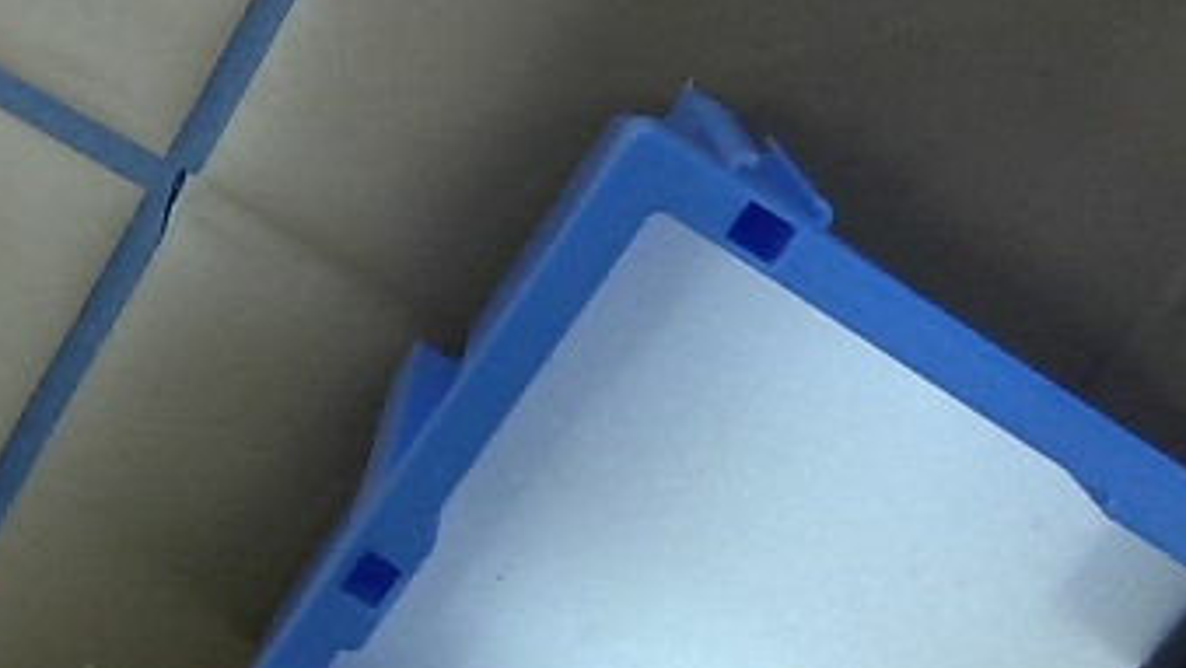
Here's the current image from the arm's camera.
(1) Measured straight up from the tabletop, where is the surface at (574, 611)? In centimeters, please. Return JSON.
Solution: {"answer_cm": 3.1}
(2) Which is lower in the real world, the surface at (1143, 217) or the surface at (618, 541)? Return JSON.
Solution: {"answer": "surface at (1143, 217)"}
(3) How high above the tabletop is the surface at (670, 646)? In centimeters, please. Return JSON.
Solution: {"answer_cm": 3.0}
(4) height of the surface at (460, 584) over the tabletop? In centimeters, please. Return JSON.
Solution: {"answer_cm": 3.0}
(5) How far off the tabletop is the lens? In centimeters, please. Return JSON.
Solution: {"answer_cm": 41.3}
